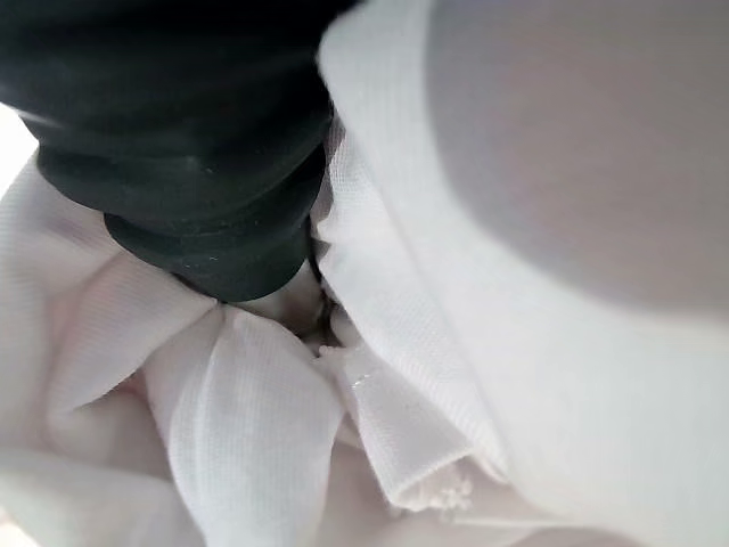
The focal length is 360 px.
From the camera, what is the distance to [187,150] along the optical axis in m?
0.053

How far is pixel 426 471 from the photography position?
0.071m

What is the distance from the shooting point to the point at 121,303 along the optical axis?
0.074 m

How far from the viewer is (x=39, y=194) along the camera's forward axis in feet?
0.209

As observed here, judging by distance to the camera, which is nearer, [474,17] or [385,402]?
[474,17]

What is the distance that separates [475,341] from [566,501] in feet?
0.114

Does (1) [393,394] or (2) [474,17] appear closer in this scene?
(2) [474,17]

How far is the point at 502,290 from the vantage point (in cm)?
5.5

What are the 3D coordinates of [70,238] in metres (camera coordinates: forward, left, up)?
(0.066, 0.051, 0.010)

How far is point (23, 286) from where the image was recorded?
0.066 metres

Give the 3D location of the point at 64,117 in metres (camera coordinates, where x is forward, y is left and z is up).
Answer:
(0.048, 0.038, 0.023)

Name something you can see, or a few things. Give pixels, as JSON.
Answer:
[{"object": "white garment", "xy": [343, 376]}]

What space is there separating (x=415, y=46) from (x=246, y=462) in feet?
0.237

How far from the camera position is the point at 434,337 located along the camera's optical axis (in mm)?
69

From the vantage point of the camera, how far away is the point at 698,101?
0.044 m

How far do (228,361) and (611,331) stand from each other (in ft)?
0.219

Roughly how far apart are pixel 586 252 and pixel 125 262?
0.272 feet
